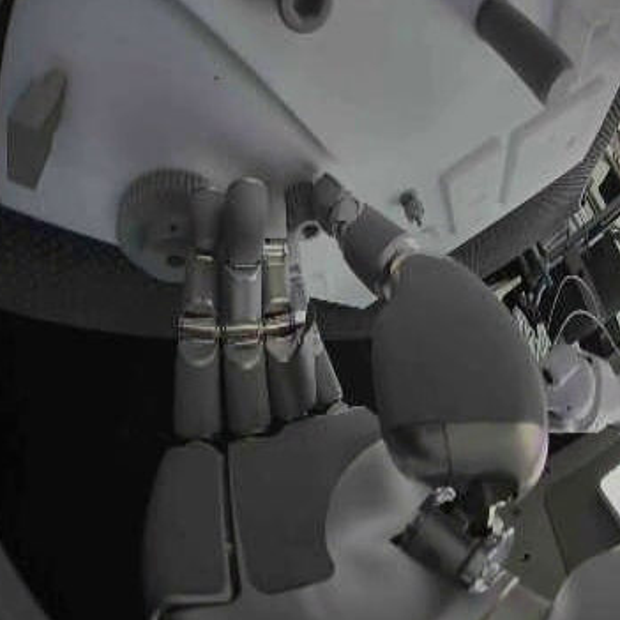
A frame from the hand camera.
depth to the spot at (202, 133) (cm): 8.1
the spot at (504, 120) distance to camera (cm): 9.8
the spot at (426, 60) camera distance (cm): 6.3
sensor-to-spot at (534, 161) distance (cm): 13.3
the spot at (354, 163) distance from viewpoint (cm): 10.3
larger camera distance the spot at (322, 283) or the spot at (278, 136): spot at (322, 283)
